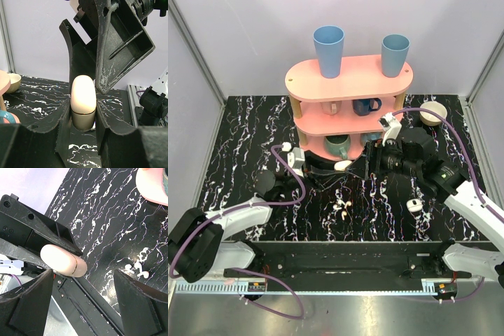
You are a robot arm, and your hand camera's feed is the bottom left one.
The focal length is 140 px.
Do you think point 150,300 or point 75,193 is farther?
point 75,193

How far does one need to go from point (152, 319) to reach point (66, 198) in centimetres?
65.4

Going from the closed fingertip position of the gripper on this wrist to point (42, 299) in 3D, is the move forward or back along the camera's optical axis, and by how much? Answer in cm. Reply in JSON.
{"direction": "back", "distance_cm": 4.0}

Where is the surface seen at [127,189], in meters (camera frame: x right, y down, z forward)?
(0.145, -0.207, 0.456)

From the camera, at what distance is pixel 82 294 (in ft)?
1.58

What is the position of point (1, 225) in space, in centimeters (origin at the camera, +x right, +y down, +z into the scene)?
(-11.0, -3.6, 18.3)

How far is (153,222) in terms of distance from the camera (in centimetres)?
38.7

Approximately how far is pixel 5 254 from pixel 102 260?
1.092ft

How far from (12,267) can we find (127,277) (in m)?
0.43

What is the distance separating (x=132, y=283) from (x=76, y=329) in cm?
44.9

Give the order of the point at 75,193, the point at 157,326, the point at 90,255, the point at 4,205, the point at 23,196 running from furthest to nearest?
the point at 23,196, the point at 75,193, the point at 90,255, the point at 4,205, the point at 157,326

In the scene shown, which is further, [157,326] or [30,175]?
[30,175]

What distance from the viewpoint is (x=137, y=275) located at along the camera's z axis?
1.254 feet

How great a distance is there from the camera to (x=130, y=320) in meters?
0.09

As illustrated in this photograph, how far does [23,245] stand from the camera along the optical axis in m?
0.20

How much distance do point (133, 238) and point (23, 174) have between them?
551 millimetres

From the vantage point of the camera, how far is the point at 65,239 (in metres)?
0.21

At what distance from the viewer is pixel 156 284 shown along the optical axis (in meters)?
0.35

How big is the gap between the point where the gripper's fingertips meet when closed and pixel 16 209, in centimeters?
11.3

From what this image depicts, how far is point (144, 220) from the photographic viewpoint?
0.40 m

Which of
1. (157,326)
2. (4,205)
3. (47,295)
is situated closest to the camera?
(157,326)

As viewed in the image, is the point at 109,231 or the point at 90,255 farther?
the point at 90,255

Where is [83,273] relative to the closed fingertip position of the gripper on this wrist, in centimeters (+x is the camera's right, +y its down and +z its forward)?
(0.2, 0.3, 0.4)

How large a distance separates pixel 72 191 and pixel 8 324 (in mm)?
640

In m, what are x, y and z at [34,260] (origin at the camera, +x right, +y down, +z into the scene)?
(-0.062, 0.011, 0.170)

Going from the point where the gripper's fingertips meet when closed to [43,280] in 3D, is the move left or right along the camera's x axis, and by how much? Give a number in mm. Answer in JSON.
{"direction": "left", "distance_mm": 32}

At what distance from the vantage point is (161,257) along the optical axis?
358 mm
